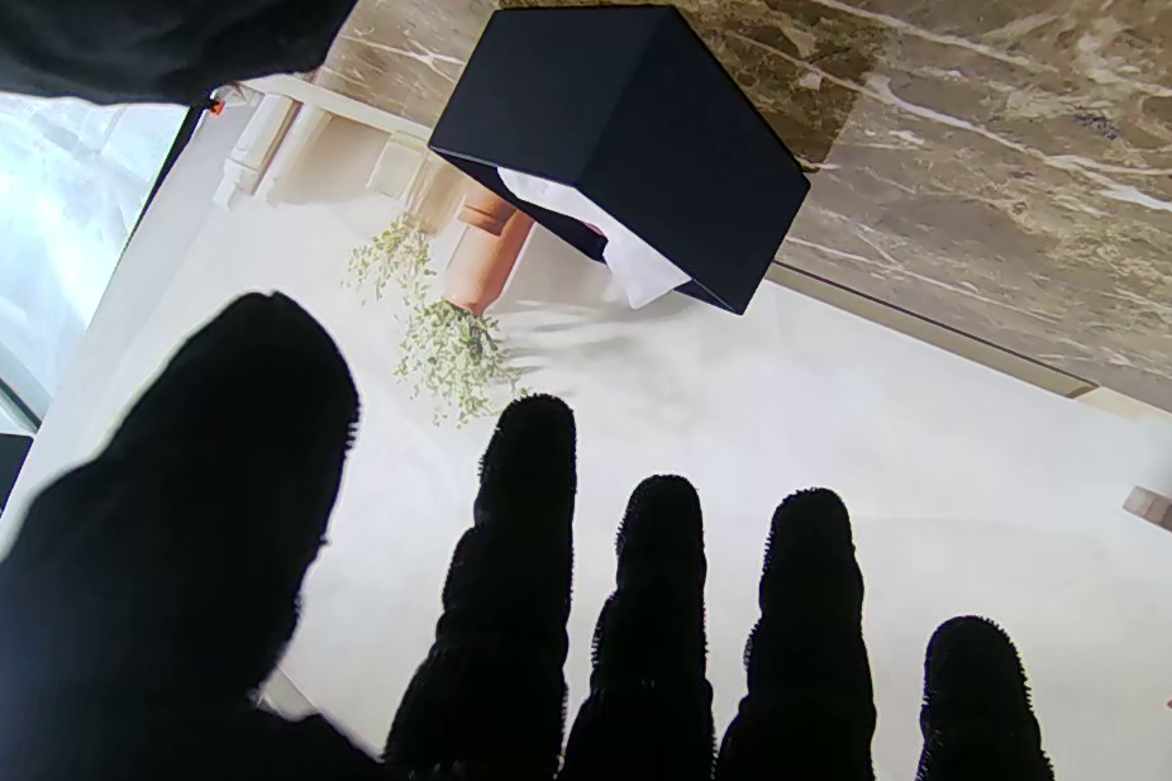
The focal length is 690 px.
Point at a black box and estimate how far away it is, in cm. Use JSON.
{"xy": [596, 104], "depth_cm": 26.2}
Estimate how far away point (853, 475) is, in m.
0.569
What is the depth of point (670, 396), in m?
0.649
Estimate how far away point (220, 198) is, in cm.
97.5
